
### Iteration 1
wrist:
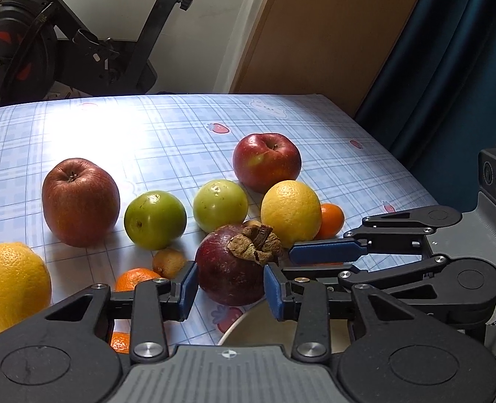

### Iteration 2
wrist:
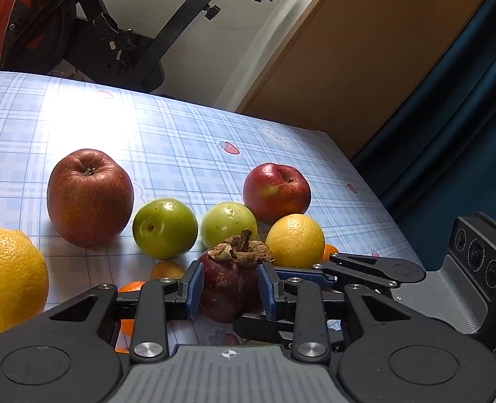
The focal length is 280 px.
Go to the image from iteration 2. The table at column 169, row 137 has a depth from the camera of thirty-two centimetres.
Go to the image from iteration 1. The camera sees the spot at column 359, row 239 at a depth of sixteen centimetres.
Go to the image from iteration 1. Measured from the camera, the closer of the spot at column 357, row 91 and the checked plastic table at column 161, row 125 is the checked plastic table at column 161, row 125.
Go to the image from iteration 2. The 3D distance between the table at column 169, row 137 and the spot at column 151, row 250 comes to eighteen centimetres.
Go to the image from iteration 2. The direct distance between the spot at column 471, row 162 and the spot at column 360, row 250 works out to forty centimetres.
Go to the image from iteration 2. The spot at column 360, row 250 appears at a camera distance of thirty-nine centimetres.
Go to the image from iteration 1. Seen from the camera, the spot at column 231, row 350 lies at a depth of six centimetres.
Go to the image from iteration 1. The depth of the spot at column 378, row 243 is sixteen centimetres.
